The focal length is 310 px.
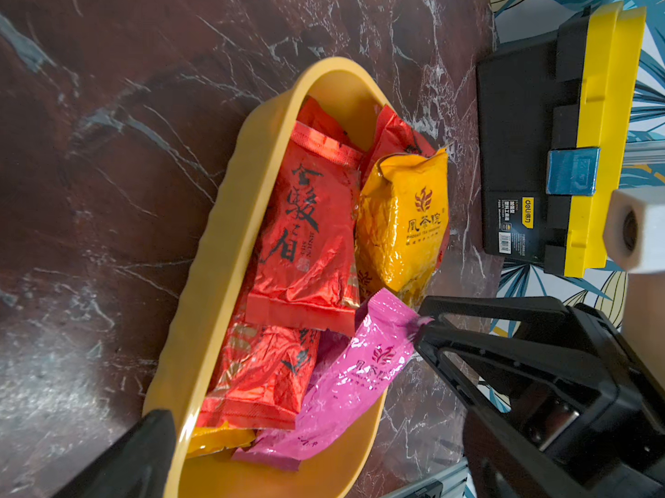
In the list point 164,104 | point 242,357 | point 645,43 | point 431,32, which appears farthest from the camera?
point 645,43

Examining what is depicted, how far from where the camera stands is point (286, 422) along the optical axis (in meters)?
0.156

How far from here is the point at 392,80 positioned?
1.036 ft

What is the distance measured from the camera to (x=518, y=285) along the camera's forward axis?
2.610ft

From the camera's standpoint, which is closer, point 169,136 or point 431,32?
point 169,136

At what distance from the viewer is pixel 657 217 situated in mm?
132

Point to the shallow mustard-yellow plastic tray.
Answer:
[212,258]

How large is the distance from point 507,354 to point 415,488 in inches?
17.99

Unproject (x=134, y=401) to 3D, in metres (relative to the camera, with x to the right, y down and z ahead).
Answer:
(-0.108, 0.077, 0.162)

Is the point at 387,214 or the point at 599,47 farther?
the point at 599,47

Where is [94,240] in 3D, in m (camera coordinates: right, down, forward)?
(-0.113, -0.004, 0.140)

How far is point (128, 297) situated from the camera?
154 millimetres

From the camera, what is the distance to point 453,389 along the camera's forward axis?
175 millimetres

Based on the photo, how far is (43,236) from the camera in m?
0.126

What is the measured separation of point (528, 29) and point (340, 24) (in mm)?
504

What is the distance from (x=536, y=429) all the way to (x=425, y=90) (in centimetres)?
33.9

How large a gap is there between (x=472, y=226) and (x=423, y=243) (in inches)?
17.06

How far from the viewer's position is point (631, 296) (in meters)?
0.166
